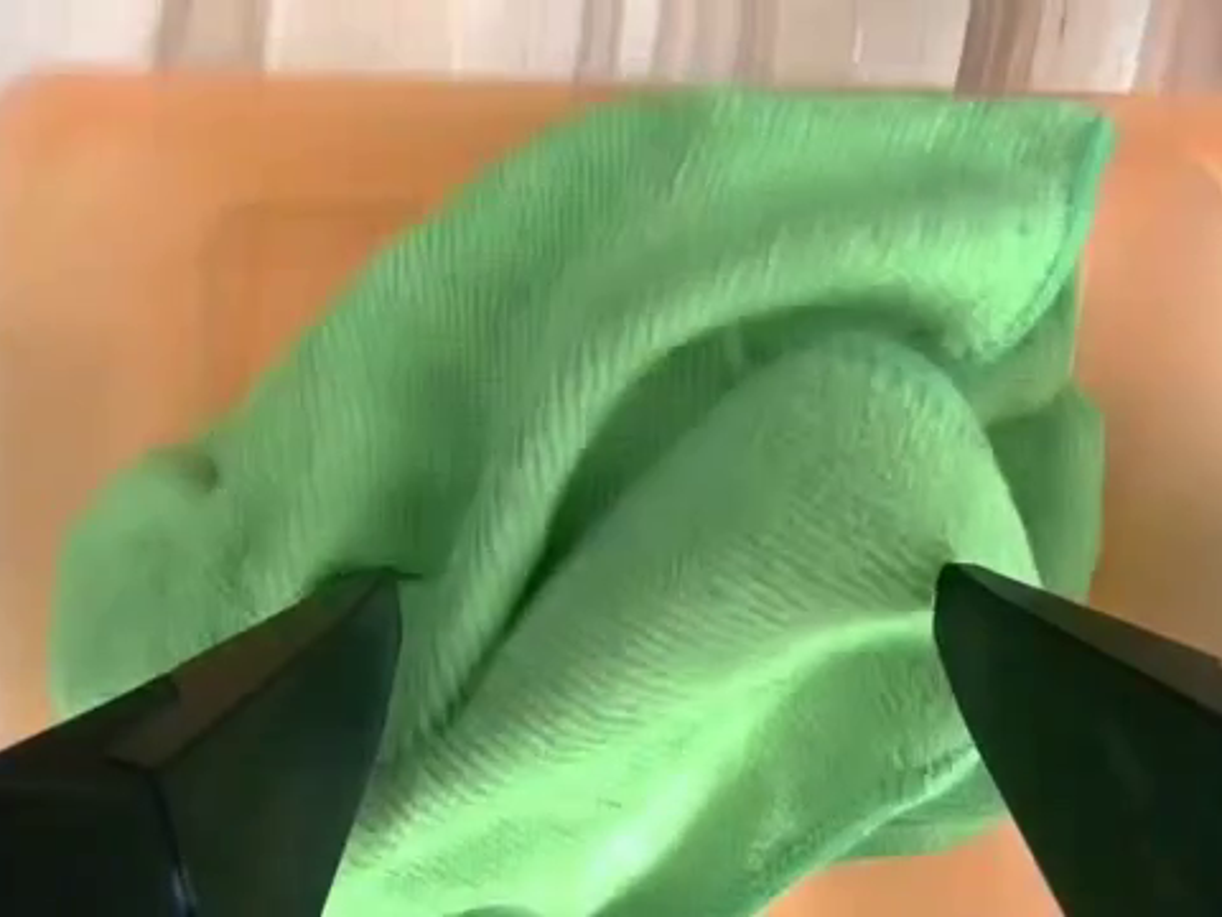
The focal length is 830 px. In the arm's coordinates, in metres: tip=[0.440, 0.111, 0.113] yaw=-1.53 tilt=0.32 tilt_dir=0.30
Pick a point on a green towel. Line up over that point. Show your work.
Green towel: at (678, 398)
Where the gripper would land: (682, 603)
Error right in the image ~ -0.001 m
Error up in the image ~ 0.027 m
Image right, in the arm's axes = (cos(yaw), sin(yaw)) = (cos(-1.53), sin(-1.53)) = (0.041, -0.999)
Image up, in the arm's axes = (-sin(yaw), cos(yaw)) = (0.999, 0.041)
Move = error right * image right + error up * image up = -0.001 * (0.041, -0.999) + 0.027 * (0.999, 0.041) = (0.027, 0.002) m
Target = tip + move = (0.440, 0.111) + (0.027, 0.002) = (0.467, 0.113) m
Distance to move = sqrt(0.027**2 + 0.002**2) = 0.027 m
Lined up before the move (within 0.02 m)? 0.027 >= 0.02, so no
